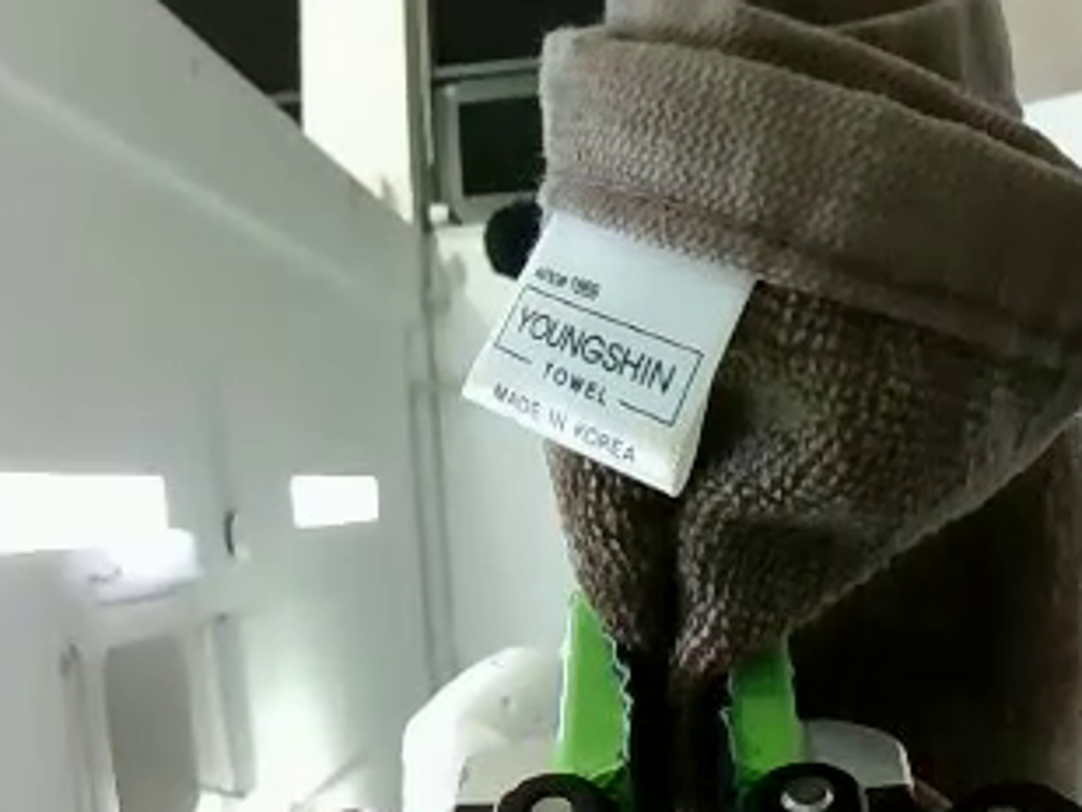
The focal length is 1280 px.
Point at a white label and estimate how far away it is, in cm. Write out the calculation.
Location: (604, 351)
Endpoints: (571, 445), (641, 243)
Size in pixels = √((641 − 571)² + (445 − 243)²) = 214 px
Actual size ≈ 2.0 cm
Distance from the camera = focal length × actual size ÷ size in pixels = 1280 × 2.0 ÷ 214 = 12.0 cm
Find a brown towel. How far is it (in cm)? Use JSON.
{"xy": [796, 117], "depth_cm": 11.1}
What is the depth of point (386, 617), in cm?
496.1
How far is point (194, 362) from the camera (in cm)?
357.4
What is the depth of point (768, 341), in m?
0.114
